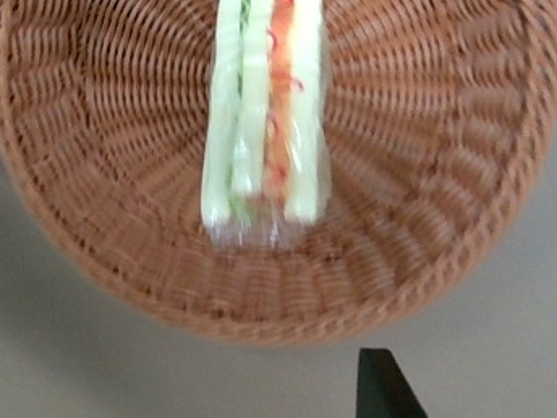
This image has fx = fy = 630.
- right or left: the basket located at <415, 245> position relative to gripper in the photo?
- Right
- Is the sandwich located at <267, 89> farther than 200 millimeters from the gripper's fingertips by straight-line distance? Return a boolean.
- False
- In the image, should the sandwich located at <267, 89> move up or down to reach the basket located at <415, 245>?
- Down
